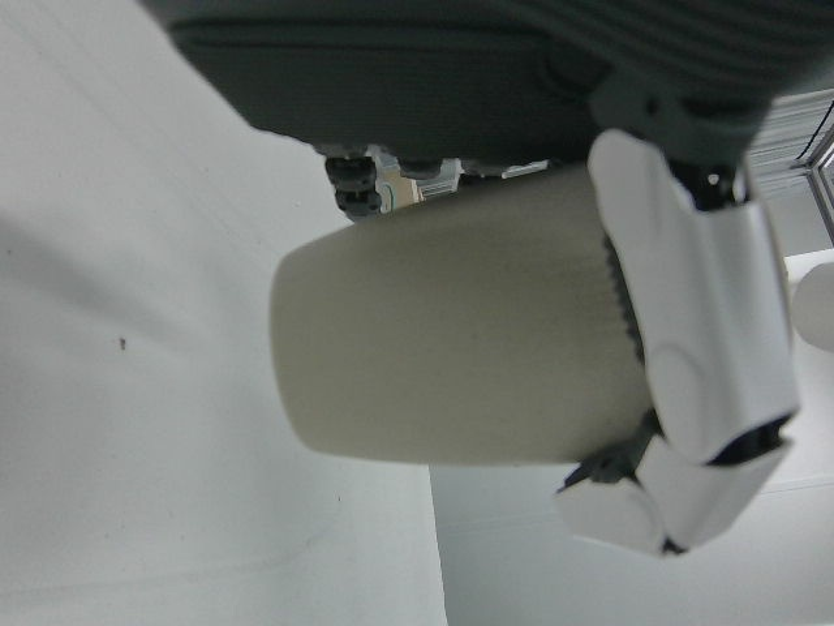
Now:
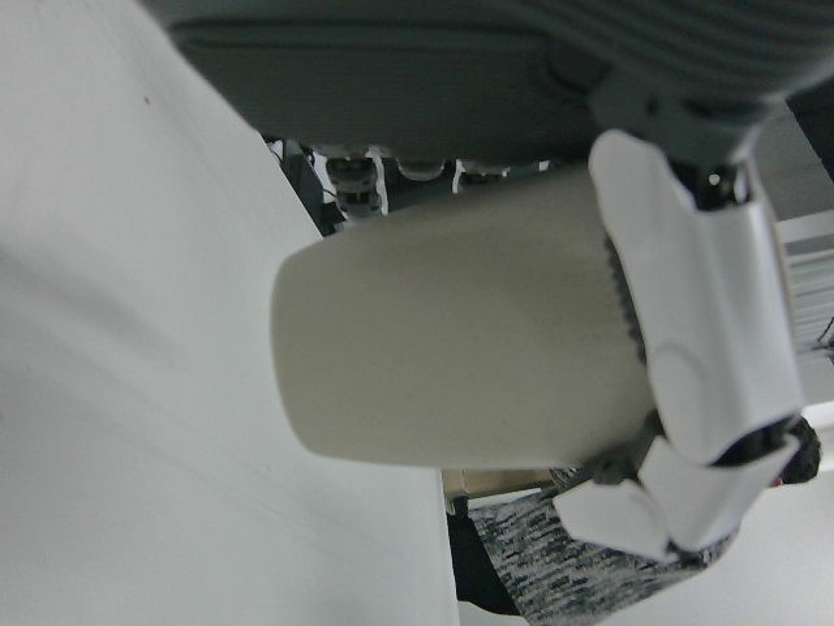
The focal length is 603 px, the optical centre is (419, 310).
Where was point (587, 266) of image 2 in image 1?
moved
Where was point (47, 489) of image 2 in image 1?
out of view
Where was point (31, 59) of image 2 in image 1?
out of view
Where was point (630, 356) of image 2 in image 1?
moved
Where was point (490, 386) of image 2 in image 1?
moved
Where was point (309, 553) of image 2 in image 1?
[266, 294]
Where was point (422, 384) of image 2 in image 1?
moved
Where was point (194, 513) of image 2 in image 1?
[122, 179]
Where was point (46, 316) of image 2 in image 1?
out of view
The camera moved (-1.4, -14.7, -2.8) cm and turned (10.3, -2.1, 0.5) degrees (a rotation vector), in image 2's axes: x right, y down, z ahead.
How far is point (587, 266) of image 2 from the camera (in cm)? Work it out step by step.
Match in image 1: it moved, so can't triangulate
Depth by eye ≈ 10.6 cm
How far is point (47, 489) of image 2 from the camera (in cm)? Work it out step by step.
Match in image 1: out of view, so can't triangulate
Depth by eye ≈ 28.9 cm
